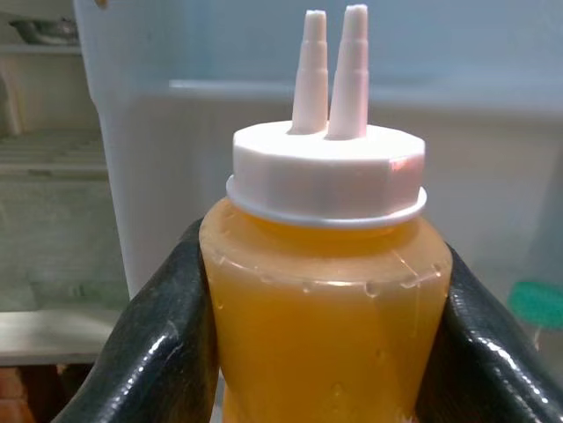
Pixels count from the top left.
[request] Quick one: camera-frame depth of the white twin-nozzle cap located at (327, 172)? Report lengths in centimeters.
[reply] 5.5 cm.
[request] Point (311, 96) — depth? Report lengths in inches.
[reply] 2.5 in.
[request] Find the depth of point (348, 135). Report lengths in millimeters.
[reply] 62 mm.
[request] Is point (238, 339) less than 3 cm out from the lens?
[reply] No.
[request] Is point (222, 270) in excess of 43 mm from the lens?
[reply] Yes.
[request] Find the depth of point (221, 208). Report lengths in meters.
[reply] 0.070 m.
